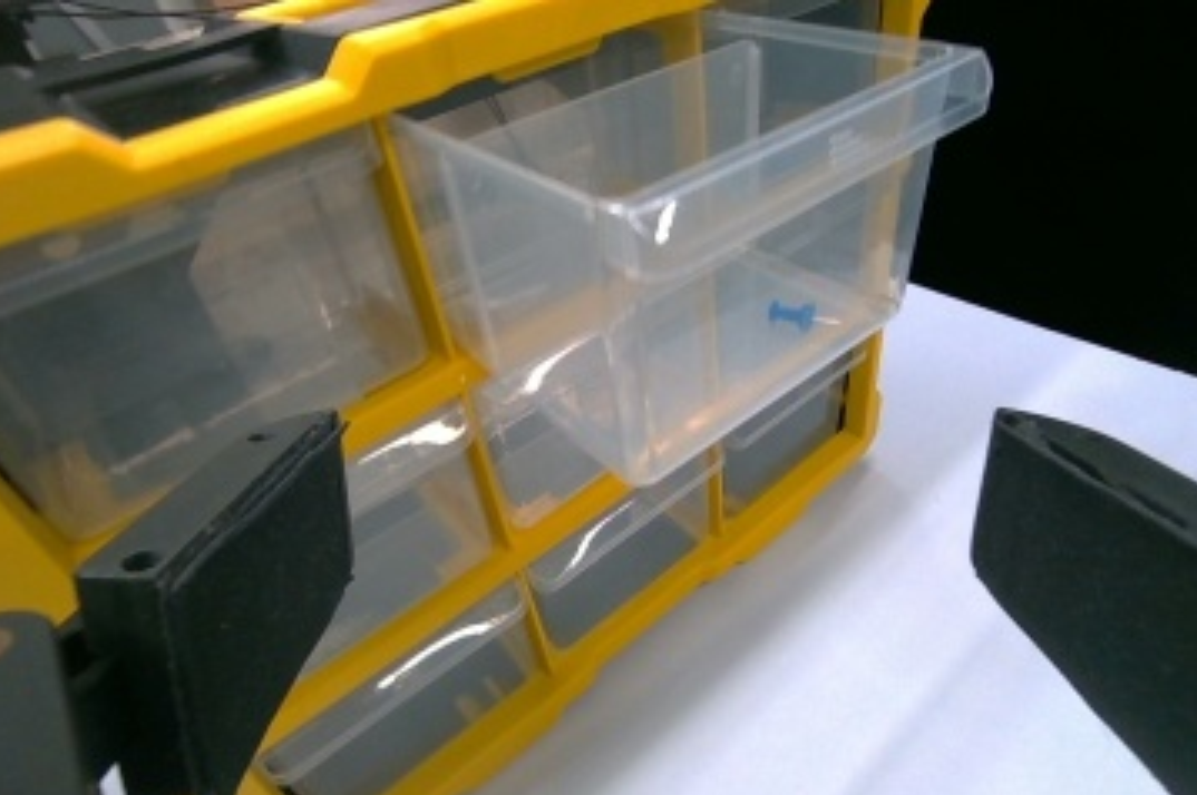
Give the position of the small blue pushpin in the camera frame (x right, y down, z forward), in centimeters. (6.2, -2.3, 20.3)
